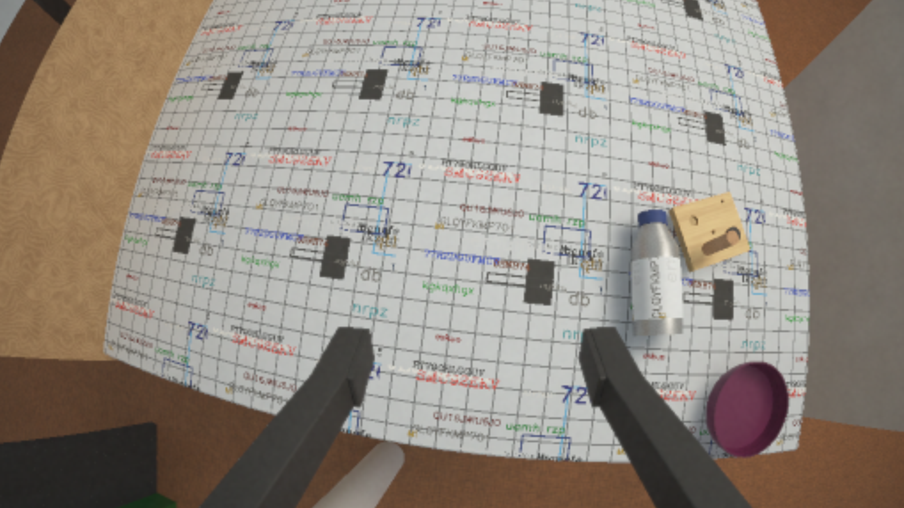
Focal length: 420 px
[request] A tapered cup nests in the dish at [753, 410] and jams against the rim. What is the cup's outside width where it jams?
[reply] 10.0cm
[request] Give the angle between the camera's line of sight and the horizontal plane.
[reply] 78°
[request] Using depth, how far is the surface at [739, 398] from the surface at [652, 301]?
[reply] 17.2cm
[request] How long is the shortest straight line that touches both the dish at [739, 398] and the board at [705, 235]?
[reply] 11.1cm
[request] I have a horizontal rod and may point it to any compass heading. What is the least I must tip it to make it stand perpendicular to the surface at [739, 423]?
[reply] 90°
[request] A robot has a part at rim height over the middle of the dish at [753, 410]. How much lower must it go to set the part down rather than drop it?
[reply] 2.3cm
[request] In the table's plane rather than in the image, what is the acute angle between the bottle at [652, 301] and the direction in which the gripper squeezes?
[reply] 89°
